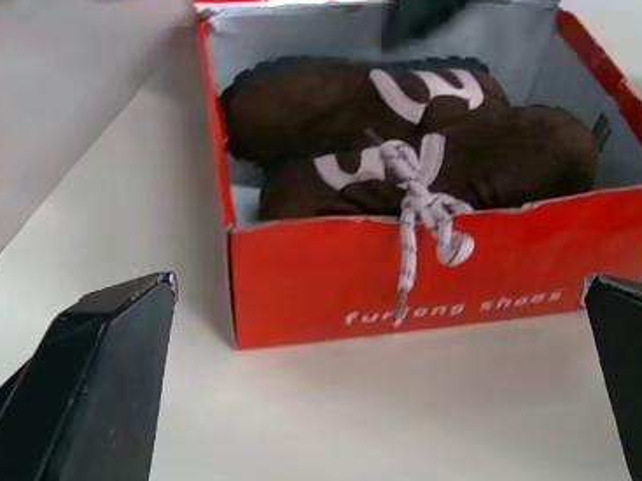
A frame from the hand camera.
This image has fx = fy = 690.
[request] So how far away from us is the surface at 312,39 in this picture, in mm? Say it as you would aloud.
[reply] Three hundred ninety-three millimetres
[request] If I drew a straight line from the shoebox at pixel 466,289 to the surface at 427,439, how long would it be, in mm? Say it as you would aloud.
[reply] Sixty-seven millimetres
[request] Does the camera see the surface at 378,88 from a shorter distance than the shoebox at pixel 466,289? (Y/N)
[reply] N
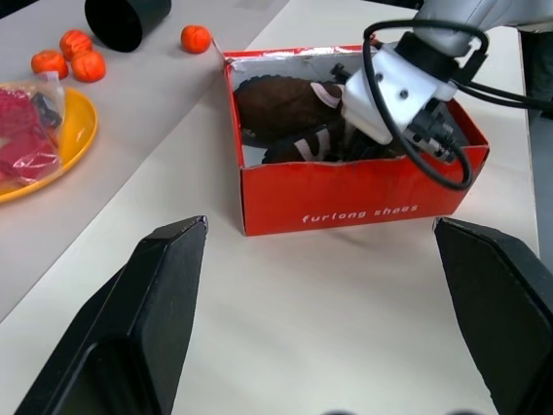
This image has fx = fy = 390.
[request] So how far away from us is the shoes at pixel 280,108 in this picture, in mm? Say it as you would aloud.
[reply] Three hundred sixty-nine millimetres
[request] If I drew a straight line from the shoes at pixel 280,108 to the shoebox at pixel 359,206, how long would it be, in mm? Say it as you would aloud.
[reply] One hundred twenty-three millimetres
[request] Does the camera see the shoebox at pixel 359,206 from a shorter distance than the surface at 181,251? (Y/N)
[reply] N
